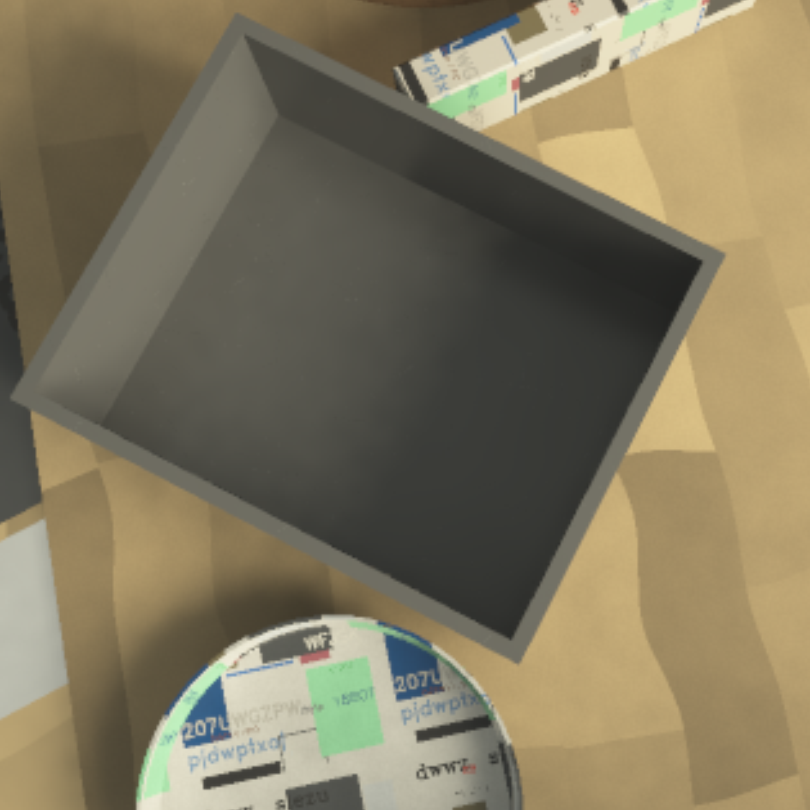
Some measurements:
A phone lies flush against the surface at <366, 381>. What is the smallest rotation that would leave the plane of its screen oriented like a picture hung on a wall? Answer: 90 degrees
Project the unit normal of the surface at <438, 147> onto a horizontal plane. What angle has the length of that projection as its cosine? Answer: 0 degrees
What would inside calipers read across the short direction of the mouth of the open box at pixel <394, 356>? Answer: 9.7 cm
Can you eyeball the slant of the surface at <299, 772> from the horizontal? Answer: 0 degrees
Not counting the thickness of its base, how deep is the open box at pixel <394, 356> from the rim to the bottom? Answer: 5.1 cm
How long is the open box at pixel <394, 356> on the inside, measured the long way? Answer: 12.1 cm
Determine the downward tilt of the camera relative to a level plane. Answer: 80 degrees
